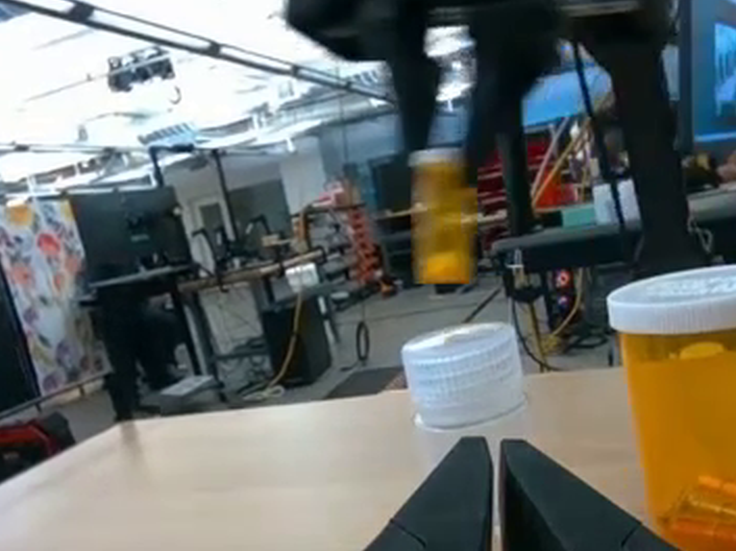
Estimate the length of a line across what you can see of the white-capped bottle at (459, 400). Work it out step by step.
Real span ≈ 3.1 cm
Opposite edges: (415, 407), (524, 390)
Apparent span = sqrt((524 - 415)^2 + (407 - 390)^2) = 110 px
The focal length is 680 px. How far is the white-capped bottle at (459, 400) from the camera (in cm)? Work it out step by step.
Distance from the camera = focal length * real span / apparent span = 680 * 3.1 / 110 = 19.2 cm
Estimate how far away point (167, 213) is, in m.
3.892
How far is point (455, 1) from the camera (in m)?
0.312
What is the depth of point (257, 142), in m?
4.615
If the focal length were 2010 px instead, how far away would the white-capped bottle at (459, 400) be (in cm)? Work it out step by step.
Distance from the camera = focal length * real span / apparent span = 2010 * 3.1 / 110 = 56.6 cm
